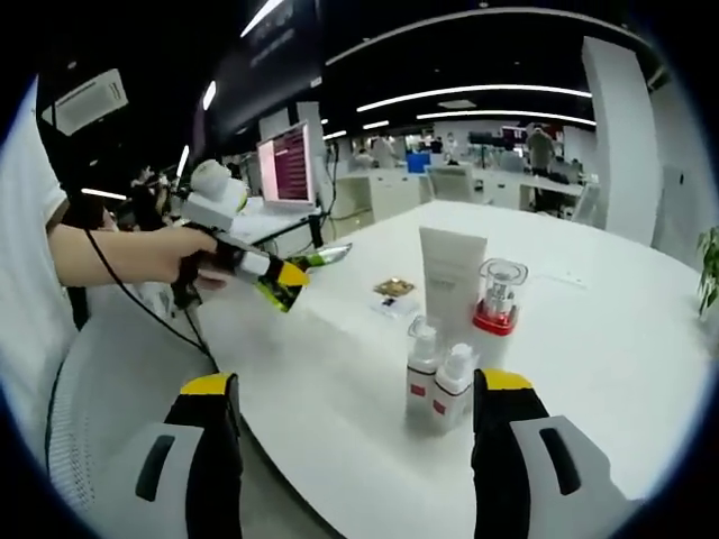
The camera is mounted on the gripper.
how far the white tube seen at (451, 281) from the pale sachet seen at (396, 303)
Use a full sentence.
Answer:
The distance separating the white tube seen at (451, 281) and the pale sachet seen at (396, 303) is roughly 24.3 centimetres.
Depth check: is the pale sachet seen at (396, 303) in front of the white tube seen at (451, 281) from the camera's point of view?
Answer:
No
How do the point at (200, 309) and the point at (296, 359) compare, which is closer to the camera? Use a full sentence.
Answer:
Of the point at (200, 309) and the point at (296, 359), the shallower in depth is the point at (296, 359).
Camera distance of the point at (455, 100)? Use a full sentence.
Answer:
The point at (455, 100) lies at roughly 443.3 centimetres from the camera.
If I'm looking through this camera, how far away is the point at (508, 112)? Use a full sentence.
Answer:
Measured from the camera, the point at (508, 112) is 374.5 centimetres away.
Work out how far the point at (264, 163) is from the camera's viewpoint. Use a full sentence.
Answer:
The point at (264, 163) sits 73.5 centimetres from the camera.
